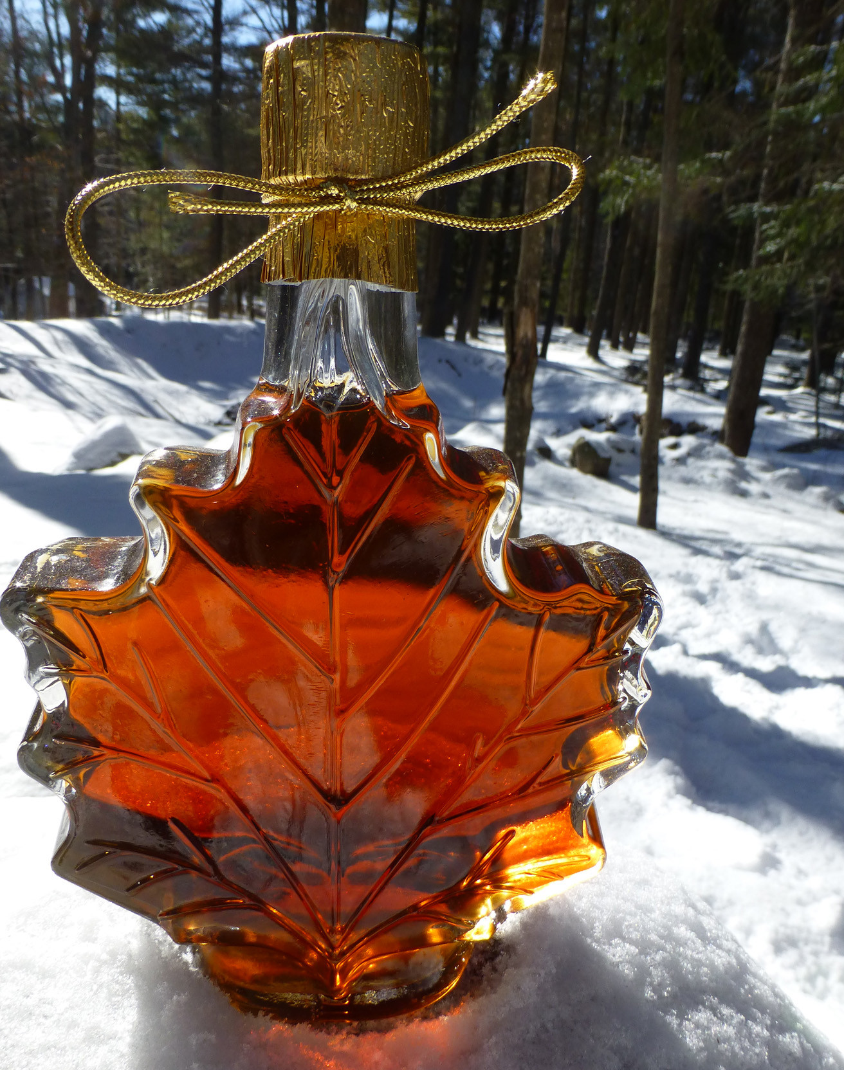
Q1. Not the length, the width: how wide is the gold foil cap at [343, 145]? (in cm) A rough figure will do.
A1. 3 centimetres

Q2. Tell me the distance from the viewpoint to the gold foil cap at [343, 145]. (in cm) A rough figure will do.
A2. 18 centimetres

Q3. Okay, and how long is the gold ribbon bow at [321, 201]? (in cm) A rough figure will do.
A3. 8 centimetres

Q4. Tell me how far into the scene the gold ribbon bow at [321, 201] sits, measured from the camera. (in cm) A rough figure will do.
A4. 19 centimetres

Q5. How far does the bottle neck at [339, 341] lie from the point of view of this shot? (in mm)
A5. 194 millimetres

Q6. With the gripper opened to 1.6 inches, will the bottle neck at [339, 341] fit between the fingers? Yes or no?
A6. yes

